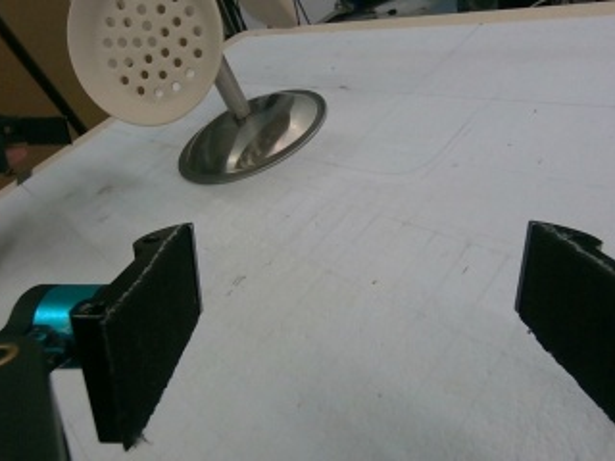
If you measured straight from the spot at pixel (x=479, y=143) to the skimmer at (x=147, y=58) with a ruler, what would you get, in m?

0.240 metres

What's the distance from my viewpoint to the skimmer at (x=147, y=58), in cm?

30.5 centimetres

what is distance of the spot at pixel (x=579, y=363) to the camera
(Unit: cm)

7.5 centimetres

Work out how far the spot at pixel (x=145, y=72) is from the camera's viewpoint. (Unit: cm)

30.7 centimetres

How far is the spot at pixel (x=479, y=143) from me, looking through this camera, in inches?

10.3 inches

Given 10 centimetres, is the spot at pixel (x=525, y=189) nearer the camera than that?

no

